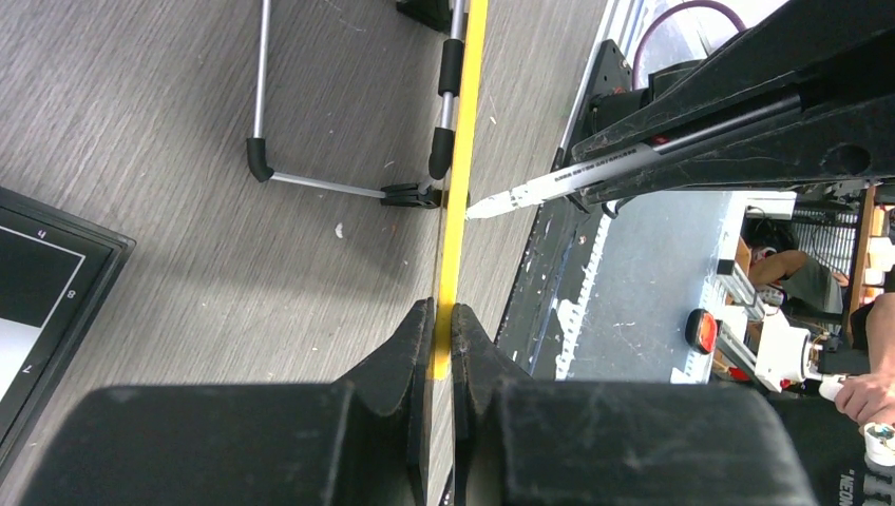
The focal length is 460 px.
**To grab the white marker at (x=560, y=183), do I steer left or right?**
right

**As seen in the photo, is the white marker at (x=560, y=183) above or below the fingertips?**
above

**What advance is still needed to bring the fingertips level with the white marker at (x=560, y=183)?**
about 0.051 m

